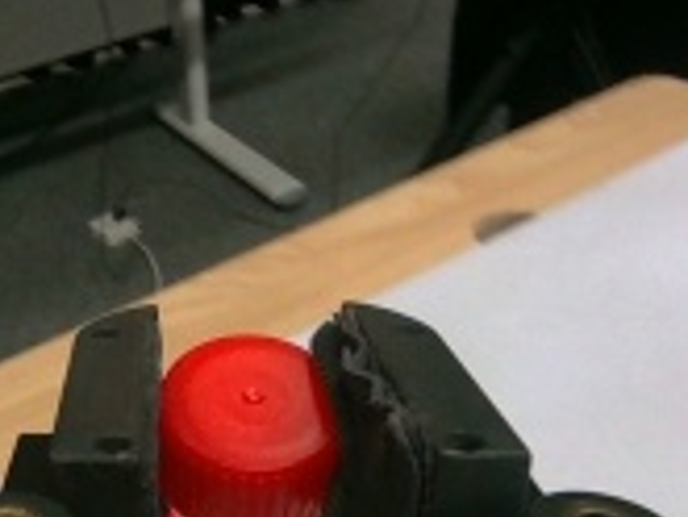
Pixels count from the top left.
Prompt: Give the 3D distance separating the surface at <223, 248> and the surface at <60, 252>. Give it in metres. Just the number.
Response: 0.30

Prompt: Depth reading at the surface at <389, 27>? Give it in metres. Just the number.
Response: 2.46

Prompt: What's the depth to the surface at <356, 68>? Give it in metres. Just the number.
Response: 2.25

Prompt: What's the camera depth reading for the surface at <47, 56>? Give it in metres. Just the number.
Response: 1.71

